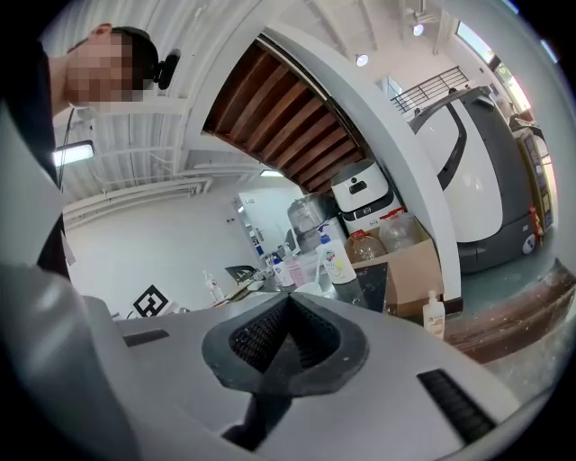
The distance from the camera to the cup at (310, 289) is 0.33 m.
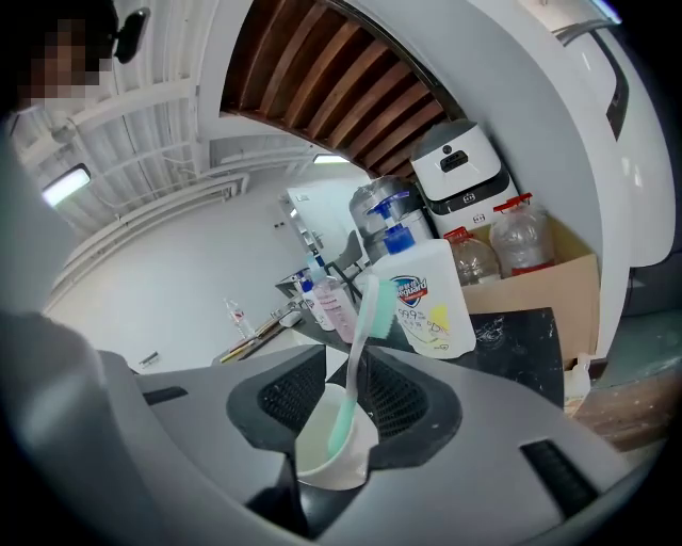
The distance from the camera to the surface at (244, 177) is 1.92 m.
